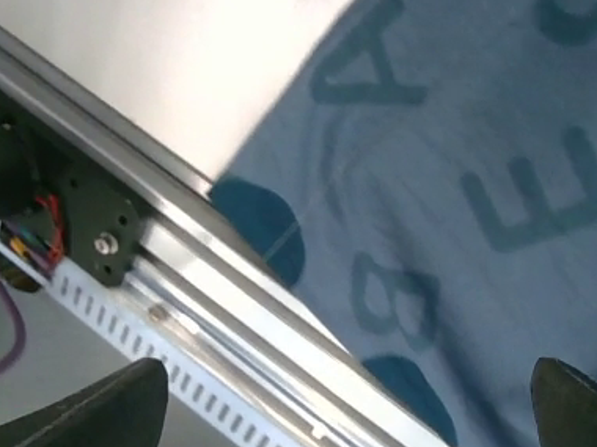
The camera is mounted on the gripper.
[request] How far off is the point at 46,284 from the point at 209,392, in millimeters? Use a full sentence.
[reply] The direct distance between the point at 209,392 and the point at 46,284 works out to 145 millimeters.
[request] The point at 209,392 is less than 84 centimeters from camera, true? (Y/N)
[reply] Y
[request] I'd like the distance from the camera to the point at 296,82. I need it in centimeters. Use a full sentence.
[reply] Along the camera's viewing axis, the point at 296,82 is 30.3 centimeters out.
